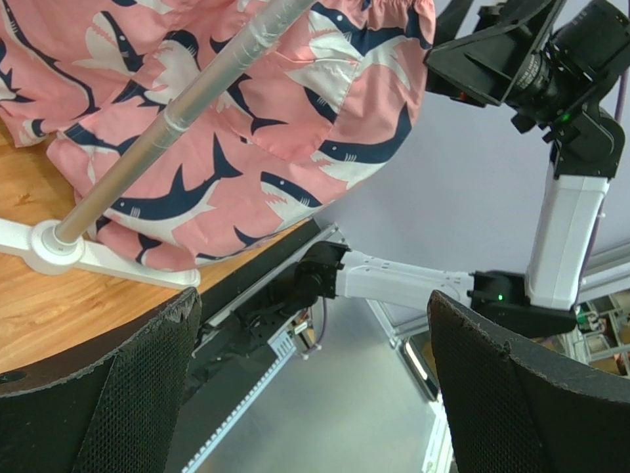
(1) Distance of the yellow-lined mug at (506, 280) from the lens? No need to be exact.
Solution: I don't see the yellow-lined mug anywhere in the frame.
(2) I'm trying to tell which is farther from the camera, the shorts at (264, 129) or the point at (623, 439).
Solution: The shorts at (264, 129) is the farther one.
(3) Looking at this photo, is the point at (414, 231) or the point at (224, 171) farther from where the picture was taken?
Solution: Probably the point at (414, 231).
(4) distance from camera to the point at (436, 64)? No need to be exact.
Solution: It's 35 cm away.
